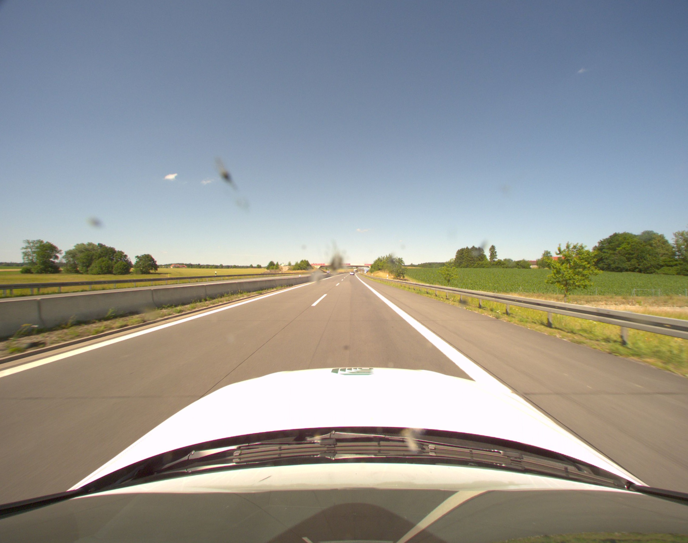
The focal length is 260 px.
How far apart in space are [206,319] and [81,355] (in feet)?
11.5

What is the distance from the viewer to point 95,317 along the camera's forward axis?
7.56 metres

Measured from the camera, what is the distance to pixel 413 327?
7156mm

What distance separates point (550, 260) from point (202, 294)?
22695 mm

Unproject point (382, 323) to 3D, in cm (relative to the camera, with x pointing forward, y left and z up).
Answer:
(755, -98, -156)

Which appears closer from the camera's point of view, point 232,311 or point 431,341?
point 431,341

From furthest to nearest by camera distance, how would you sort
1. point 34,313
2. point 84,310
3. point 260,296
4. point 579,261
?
point 579,261 > point 260,296 > point 84,310 > point 34,313

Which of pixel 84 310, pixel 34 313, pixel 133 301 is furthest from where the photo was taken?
pixel 133 301

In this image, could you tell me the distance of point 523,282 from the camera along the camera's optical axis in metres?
70.9

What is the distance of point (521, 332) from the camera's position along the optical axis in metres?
6.33

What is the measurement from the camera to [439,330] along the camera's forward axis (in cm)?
660

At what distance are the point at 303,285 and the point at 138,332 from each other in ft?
71.1

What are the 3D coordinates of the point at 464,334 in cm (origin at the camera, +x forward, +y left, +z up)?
(614, -276, -153)

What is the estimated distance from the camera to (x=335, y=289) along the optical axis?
22.0 meters

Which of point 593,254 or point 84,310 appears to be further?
point 593,254

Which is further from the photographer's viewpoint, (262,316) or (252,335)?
(262,316)

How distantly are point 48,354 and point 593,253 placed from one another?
2566 cm

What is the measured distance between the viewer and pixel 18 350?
5068 millimetres

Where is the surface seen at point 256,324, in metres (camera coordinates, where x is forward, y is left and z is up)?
(7.45, 2.69, -1.57)

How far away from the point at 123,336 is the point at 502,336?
9010mm

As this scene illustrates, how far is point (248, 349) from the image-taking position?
511 cm

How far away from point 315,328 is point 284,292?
1230 cm

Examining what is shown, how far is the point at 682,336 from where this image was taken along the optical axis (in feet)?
13.5
